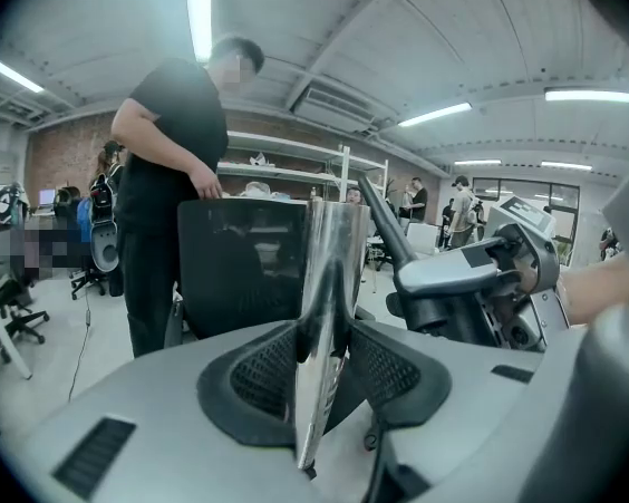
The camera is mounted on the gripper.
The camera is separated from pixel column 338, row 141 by 312 cm.
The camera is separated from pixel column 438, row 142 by 320 cm.
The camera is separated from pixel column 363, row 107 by 232 cm.
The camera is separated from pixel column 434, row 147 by 357 cm.
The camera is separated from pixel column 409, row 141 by 351 cm.
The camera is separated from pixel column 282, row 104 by 250 cm.
